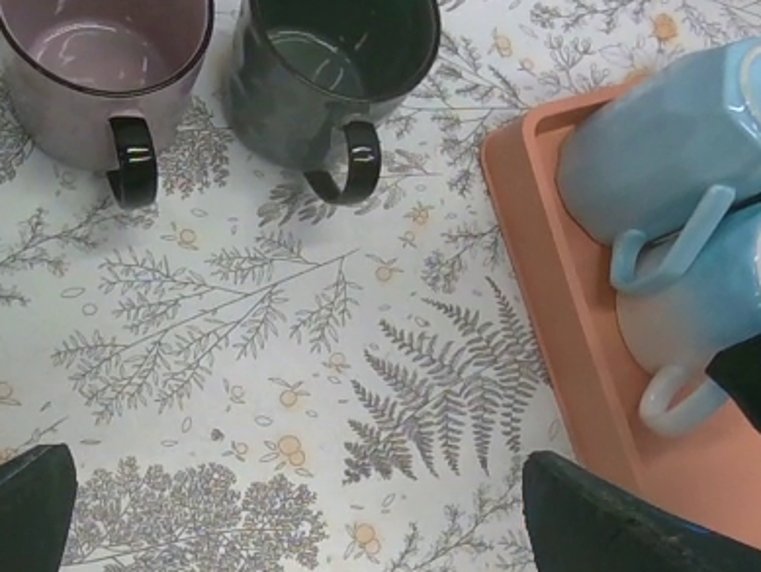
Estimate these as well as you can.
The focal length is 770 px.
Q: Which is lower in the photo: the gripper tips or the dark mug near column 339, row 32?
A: the gripper tips
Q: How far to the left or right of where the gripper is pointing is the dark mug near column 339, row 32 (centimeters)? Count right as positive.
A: +1.8
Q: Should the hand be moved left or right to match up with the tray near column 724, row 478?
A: right
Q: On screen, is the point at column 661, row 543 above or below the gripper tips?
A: below
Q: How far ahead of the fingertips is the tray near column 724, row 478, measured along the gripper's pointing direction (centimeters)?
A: 15.8
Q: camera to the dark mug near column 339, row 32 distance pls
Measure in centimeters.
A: 40.8
